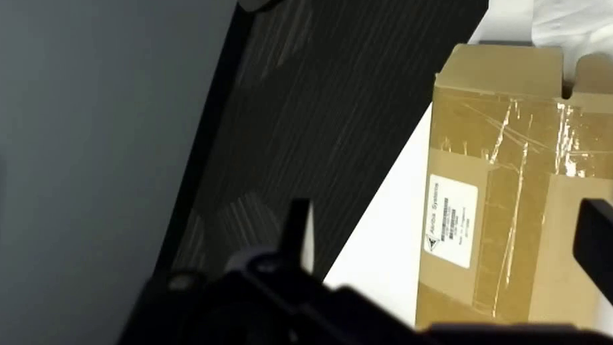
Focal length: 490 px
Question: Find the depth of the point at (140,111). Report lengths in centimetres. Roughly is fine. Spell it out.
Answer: One hundred sixty-one centimetres

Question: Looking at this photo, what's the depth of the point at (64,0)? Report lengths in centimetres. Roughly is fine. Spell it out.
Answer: One hundred twenty-four centimetres

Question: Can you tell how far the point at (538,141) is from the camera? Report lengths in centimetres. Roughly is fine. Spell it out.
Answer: Thirty-five centimetres

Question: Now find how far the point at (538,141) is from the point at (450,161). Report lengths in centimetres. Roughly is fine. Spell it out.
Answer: Eight centimetres

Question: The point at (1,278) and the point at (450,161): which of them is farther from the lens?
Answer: The point at (1,278)

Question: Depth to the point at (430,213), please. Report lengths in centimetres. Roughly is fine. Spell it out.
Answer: Forty-four centimetres

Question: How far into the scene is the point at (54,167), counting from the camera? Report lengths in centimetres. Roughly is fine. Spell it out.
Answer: One hundred fifty-four centimetres

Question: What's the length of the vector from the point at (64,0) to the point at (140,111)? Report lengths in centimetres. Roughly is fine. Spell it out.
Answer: Forty-four centimetres

